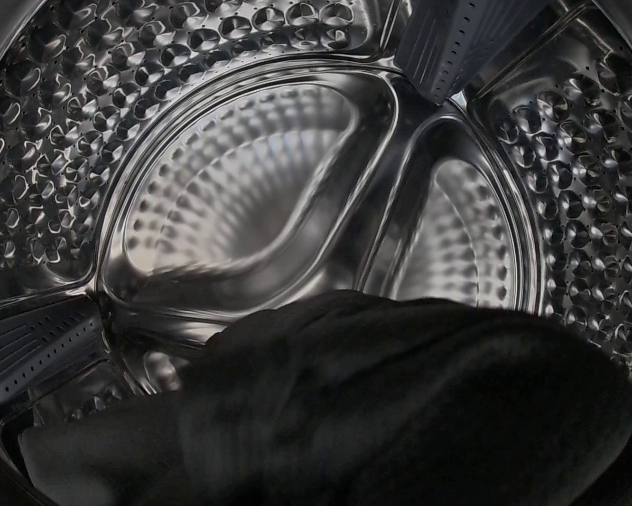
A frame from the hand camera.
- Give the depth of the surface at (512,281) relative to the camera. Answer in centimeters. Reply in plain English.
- It's about 19.9 cm away.
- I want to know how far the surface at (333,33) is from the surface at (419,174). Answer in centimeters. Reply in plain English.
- Straight line: 13.1 cm.
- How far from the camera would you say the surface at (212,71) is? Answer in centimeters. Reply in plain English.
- Maybe 16.4 cm.
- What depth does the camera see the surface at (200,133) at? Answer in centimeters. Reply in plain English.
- 19.8 cm from the camera.
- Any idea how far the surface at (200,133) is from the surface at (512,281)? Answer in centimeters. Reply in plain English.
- ~32.1 cm
